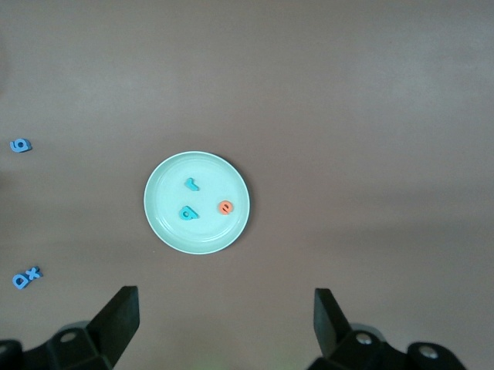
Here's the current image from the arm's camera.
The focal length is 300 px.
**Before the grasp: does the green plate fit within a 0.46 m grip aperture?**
yes

